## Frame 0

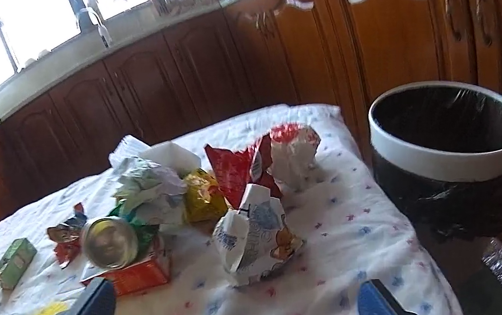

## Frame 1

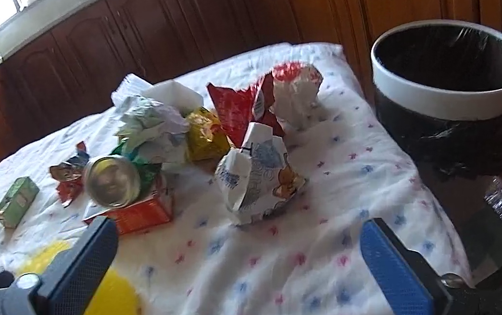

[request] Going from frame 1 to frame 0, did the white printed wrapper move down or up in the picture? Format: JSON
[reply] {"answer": "down"}
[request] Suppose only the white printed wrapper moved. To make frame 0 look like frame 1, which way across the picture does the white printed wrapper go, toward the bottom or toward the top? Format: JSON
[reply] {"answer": "toward the top"}
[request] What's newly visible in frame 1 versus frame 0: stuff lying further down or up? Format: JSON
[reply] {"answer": "down"}
